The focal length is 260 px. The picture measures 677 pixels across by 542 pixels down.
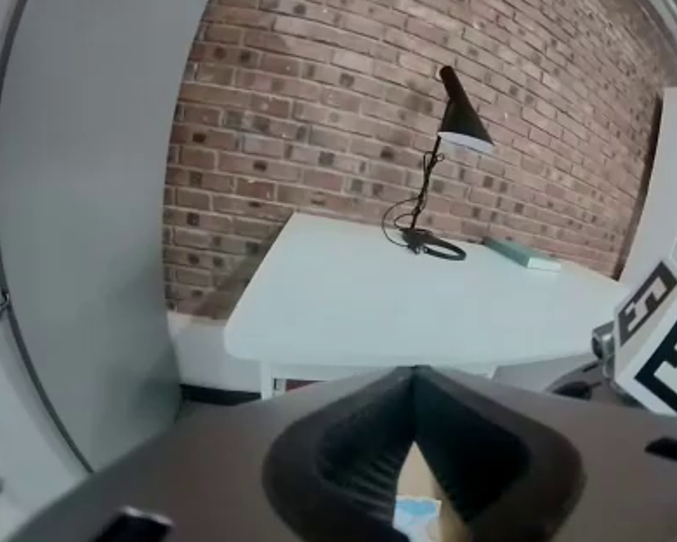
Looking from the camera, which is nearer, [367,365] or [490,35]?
[367,365]

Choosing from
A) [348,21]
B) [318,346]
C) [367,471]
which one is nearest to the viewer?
[367,471]

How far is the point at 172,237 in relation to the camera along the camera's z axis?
29.90 inches

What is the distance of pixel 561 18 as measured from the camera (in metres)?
0.499

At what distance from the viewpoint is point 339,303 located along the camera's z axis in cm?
32.1

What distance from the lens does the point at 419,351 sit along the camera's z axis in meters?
0.250

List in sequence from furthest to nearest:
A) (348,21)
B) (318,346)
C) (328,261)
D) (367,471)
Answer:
(348,21), (328,261), (318,346), (367,471)

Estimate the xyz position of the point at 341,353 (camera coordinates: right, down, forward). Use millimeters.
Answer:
(1, 75, 239)

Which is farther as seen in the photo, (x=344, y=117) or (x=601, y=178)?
(x=601, y=178)

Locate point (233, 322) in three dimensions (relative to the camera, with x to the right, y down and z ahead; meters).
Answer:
(-0.098, 0.048, 0.248)

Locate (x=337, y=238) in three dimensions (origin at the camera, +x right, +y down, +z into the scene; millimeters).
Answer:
(-3, -70, 581)

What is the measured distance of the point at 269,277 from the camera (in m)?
0.352

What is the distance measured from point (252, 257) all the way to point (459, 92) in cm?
73.9

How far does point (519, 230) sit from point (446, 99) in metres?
0.577

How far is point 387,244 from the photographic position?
0.614 meters

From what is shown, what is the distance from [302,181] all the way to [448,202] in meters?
0.468

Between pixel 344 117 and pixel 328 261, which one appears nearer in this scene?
pixel 328 261

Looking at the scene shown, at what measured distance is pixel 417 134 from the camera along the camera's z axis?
697 millimetres

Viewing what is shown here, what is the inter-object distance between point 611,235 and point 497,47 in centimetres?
117.8

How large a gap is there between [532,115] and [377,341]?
3.261ft

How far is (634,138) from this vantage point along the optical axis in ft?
2.291

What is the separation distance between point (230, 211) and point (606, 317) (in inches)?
38.42

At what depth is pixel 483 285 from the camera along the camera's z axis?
1.474 feet
